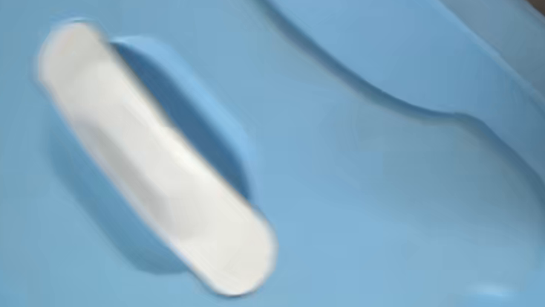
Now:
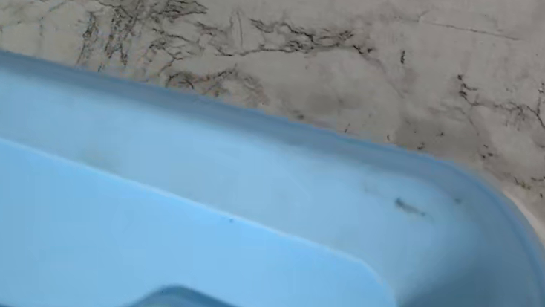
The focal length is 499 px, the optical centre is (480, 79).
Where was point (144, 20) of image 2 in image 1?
out of view
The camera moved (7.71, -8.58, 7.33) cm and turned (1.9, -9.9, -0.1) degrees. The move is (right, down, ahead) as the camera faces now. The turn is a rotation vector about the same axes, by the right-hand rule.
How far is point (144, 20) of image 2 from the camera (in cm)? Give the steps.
In image 1: out of view, so can't triangulate
Depth by eye ≈ 37.9 cm
